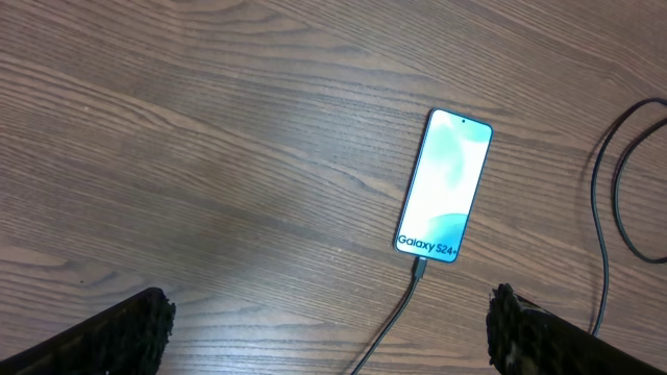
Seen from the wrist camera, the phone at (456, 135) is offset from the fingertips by 131 mm to the right.
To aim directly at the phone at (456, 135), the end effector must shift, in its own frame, down.
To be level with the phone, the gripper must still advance 278 mm.
